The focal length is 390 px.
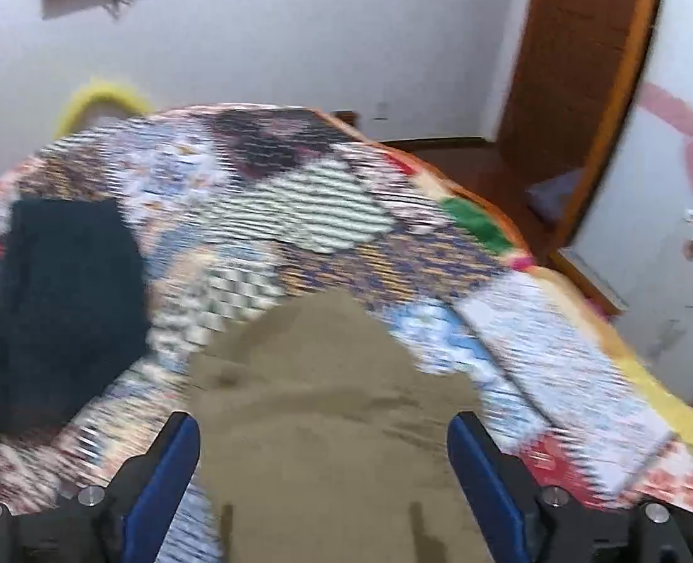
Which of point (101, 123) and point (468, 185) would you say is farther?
point (468, 185)

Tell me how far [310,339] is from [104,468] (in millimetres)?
189

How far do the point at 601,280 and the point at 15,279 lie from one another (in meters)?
1.657

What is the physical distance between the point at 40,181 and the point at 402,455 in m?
0.690

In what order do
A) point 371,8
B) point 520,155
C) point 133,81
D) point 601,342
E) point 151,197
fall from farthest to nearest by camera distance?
point 520,155, point 371,8, point 133,81, point 151,197, point 601,342

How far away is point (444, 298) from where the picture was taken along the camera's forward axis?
437 mm

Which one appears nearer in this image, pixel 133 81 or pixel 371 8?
pixel 133 81

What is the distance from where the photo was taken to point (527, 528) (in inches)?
2.55

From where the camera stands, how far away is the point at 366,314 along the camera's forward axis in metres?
0.353

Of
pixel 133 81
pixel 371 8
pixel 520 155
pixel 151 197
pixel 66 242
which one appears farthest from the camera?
pixel 520 155

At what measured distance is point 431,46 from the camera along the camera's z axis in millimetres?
1689

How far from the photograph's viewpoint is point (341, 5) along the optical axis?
132.9cm

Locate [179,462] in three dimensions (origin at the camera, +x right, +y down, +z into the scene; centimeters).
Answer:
(-4.6, 5.0, 9.2)

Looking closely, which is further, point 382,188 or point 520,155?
point 520,155

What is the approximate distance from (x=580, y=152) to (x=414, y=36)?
40.82 inches

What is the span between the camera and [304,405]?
23.9 centimetres

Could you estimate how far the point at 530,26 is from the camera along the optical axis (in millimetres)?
1674

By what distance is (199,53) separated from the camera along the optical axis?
1190 mm

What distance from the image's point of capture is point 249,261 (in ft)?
1.329

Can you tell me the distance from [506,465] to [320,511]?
127 mm

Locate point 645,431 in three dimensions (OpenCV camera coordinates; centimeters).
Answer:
(29.0, 13.3, 26.7)

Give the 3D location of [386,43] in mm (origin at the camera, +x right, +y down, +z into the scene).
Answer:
(200, -1119, 1561)

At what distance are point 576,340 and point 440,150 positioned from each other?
203.1 cm
